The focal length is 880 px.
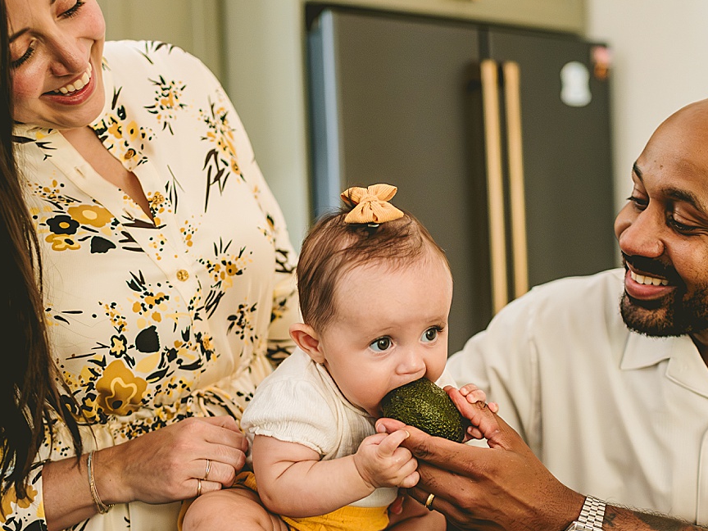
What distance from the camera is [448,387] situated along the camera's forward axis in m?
1.17

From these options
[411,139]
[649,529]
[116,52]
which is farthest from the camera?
[411,139]

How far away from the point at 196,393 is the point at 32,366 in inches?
13.2

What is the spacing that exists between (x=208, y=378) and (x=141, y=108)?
437 mm

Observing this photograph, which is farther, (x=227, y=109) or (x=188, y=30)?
(x=188, y=30)

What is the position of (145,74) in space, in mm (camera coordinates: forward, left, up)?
(1452, 340, 311)

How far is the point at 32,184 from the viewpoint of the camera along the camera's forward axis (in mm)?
1228

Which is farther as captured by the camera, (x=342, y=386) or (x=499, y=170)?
(x=499, y=170)

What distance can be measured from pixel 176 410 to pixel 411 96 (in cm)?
188

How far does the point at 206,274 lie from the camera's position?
1.33 meters

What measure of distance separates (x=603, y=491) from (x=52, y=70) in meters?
1.12

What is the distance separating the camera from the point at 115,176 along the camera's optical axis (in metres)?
1.31

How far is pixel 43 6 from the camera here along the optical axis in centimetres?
110

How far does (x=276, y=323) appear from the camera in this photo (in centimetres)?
152

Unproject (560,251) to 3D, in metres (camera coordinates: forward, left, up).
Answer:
(3.34, -0.78, 0.05)

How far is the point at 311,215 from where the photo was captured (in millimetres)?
2874

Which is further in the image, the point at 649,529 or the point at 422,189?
the point at 422,189

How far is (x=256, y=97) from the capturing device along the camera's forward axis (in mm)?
3055

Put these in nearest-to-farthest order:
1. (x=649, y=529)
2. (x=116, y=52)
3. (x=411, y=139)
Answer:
(x=649, y=529) → (x=116, y=52) → (x=411, y=139)

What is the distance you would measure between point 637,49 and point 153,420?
113 inches

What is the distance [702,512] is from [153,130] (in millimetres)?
1066

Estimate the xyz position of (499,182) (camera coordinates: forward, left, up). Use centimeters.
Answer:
(310, -51, 29)

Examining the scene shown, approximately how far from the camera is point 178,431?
1152 mm
